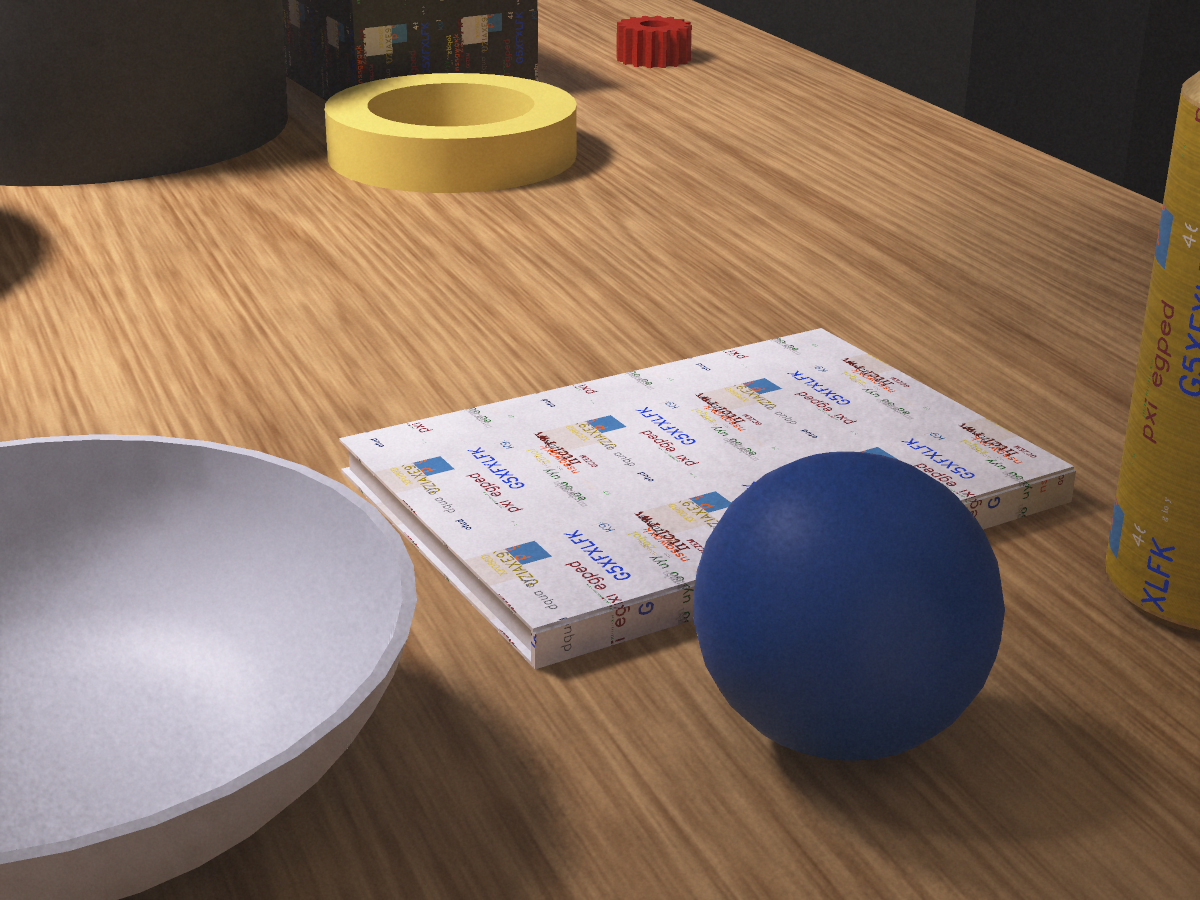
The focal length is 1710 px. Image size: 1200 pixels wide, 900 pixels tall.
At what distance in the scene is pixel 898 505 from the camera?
0.348 meters

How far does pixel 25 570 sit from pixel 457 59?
498mm

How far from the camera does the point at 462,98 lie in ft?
2.677

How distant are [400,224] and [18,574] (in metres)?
0.318

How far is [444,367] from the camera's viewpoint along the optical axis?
569mm

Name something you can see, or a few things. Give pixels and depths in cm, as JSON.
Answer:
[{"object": "book", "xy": [653, 475], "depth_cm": 47.6}]

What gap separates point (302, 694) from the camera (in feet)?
1.235

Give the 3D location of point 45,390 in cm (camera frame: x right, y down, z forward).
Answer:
(-17.8, -1.9, 55.0)

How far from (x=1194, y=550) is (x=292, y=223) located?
41.2 cm

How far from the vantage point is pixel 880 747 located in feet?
1.161

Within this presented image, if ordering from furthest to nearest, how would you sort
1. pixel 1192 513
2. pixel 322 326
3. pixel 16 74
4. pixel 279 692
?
pixel 16 74 → pixel 322 326 → pixel 1192 513 → pixel 279 692

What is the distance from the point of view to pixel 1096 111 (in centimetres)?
224.7

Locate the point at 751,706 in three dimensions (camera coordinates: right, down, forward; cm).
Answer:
(3.2, 5.4, 35.6)

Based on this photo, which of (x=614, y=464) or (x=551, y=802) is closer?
(x=551, y=802)

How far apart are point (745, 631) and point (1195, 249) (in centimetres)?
13.9

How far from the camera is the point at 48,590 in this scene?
1.353 ft

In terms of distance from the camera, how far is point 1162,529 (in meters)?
0.416

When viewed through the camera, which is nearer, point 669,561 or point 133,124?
point 669,561
